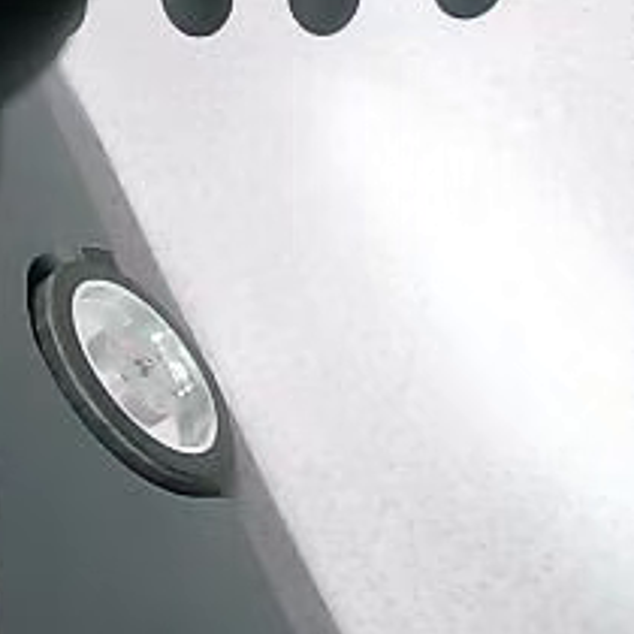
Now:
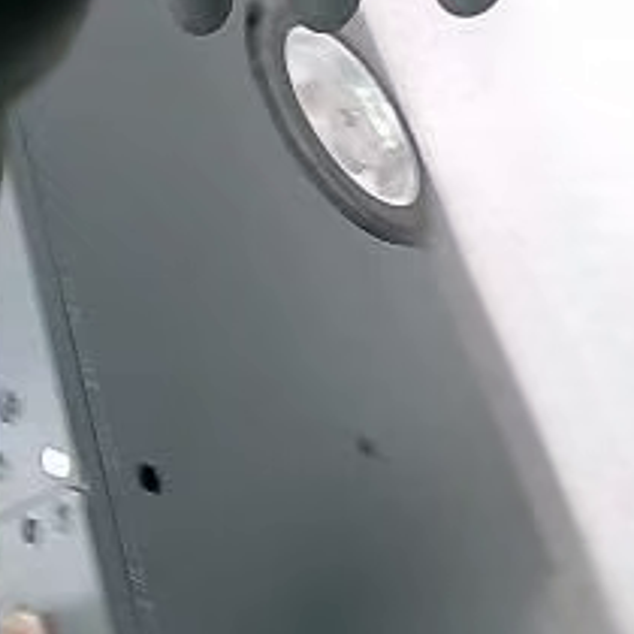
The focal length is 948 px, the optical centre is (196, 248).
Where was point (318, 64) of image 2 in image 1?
[109, 315]
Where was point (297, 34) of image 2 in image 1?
[86, 288]
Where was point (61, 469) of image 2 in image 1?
out of view
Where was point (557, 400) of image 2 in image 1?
out of view
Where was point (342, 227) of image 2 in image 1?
[136, 488]
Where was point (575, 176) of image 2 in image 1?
[360, 405]
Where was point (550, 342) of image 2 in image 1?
[361, 578]
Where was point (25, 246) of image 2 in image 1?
out of view
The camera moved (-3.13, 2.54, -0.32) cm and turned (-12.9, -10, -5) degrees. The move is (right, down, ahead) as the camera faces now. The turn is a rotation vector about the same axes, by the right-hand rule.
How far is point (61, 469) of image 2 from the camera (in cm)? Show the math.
In image 1: out of view, so can't triangulate
Depth by eye ≈ 31.2 cm
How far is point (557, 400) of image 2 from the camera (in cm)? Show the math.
In image 1: out of view, so can't triangulate
Depth by eye ≈ 62.9 cm
